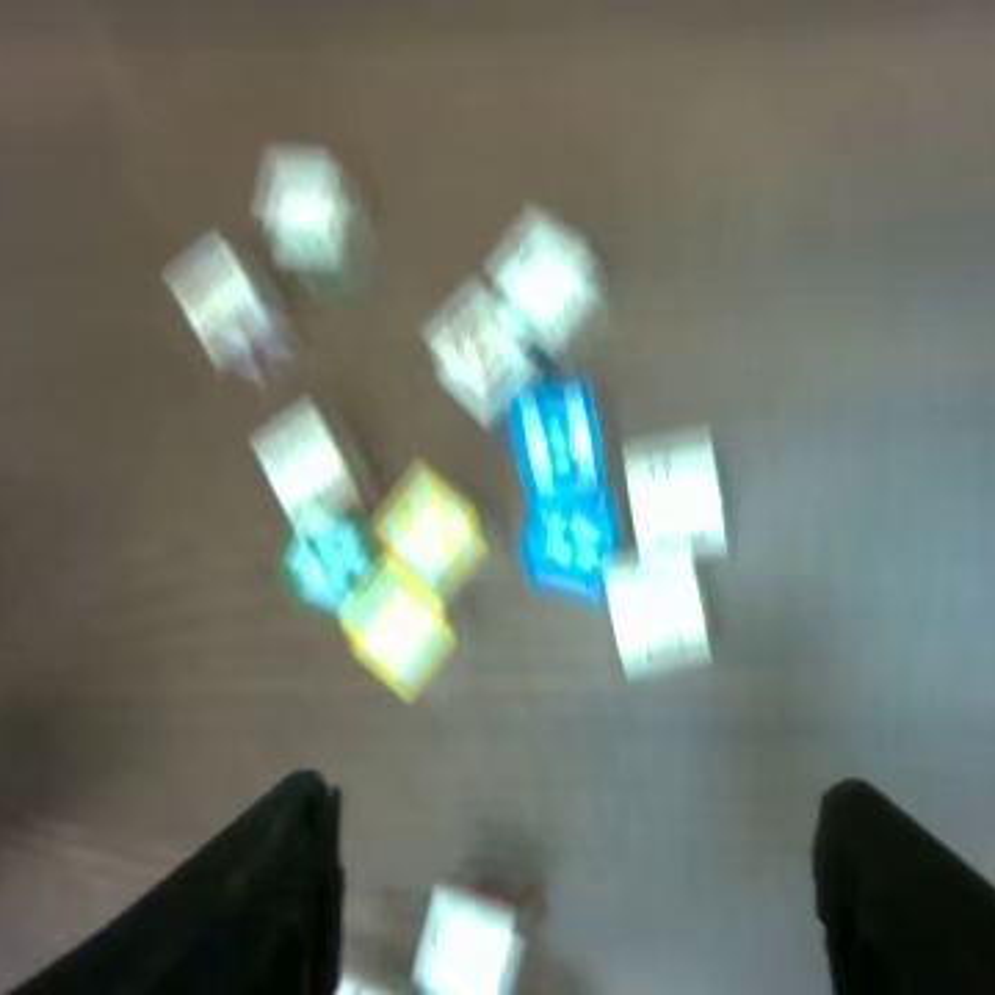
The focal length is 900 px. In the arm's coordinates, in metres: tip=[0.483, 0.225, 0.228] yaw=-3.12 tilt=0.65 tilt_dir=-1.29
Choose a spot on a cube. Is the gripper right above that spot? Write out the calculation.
Cube: pixel (673, 468)
Spot straight below the gripper: (731, 720)
Error right in the image ~ -0.016 m
Error up in the image ~ 0.087 m
Image right, in the arm's axes = (cos(yaw), sin(yaw)) = (cos(-3.12), sin(-3.12)) = (-1.000, -0.022)
Image up, in the arm's axes = (-sin(yaw), cos(yaw)) = (0.022, -1.000)
Move = error right * image right + error up * image up = -0.016 * (-1.000, -0.022) + 0.087 * (0.022, -1.000) = (0.018, -0.087) m
New position = tip + move = (0.483, 0.225) + (0.018, -0.087) = (0.501, 0.138) m
Length of the move = sqrt(0.018**2 + (-0.087)**2) = 0.089 m
Lined up (within 0.02 m)? 0.089 >= 0.02, so no
